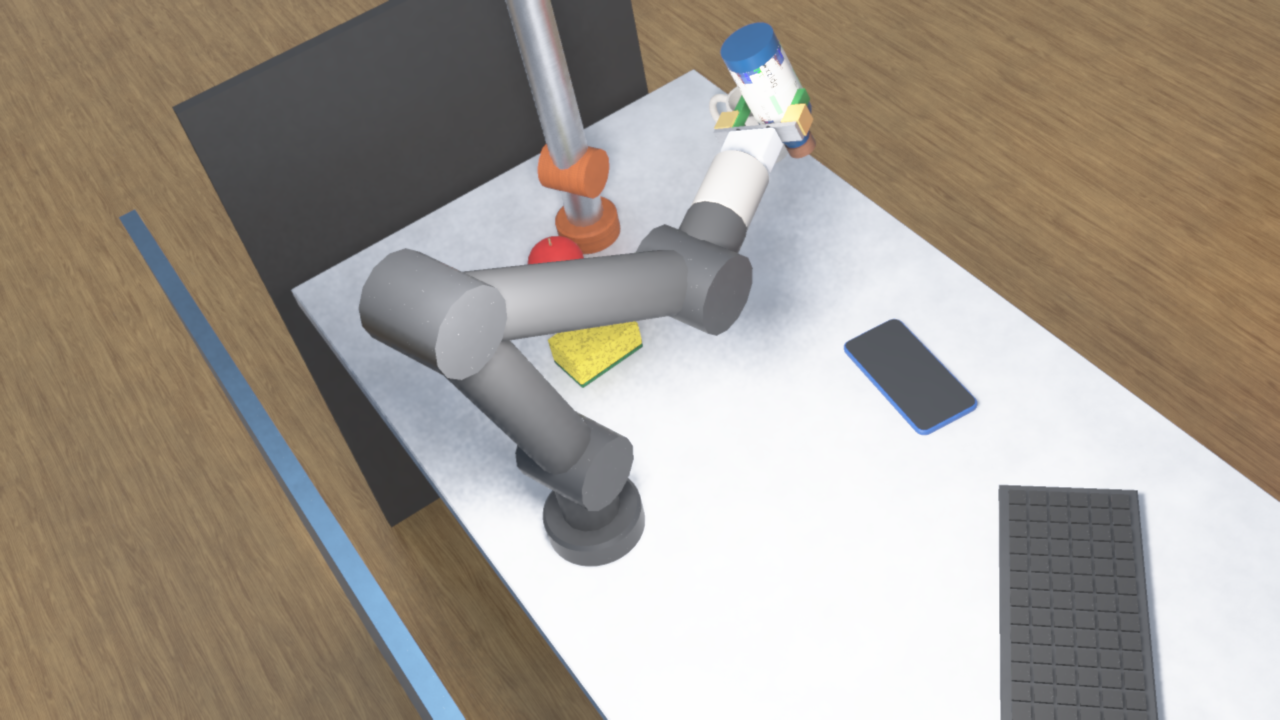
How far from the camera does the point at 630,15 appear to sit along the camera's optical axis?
1977mm

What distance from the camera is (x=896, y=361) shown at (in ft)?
4.773

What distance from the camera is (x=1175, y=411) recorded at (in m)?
2.228

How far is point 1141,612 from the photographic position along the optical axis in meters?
1.207

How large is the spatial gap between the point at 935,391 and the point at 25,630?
1.687 metres

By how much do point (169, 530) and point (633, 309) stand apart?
1547 millimetres

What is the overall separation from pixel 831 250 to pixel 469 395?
628 millimetres

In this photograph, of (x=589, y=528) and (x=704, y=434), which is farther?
(x=704, y=434)

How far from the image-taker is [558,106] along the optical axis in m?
1.504

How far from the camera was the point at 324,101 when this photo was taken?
69.70 inches

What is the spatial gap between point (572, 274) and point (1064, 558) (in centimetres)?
54.0

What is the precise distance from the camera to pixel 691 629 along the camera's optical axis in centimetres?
128.5

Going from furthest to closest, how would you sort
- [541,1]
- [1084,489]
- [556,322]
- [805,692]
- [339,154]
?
[339,154] → [541,1] → [1084,489] → [805,692] → [556,322]

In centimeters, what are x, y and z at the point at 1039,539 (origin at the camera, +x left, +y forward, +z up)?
(-37.9, 127.4, -17.0)

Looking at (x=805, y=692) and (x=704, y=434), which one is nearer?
(x=805, y=692)

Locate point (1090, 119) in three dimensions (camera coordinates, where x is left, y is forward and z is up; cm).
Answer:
(-92.0, 273.9, 49.1)

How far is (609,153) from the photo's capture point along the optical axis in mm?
1782
